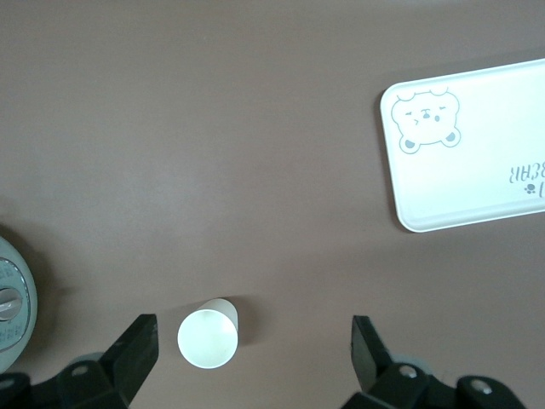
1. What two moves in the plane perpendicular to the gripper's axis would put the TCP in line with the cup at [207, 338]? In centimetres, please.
left by 7.7 centimetres and down by 12.7 centimetres
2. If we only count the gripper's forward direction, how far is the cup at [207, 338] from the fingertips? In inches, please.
9.7 inches
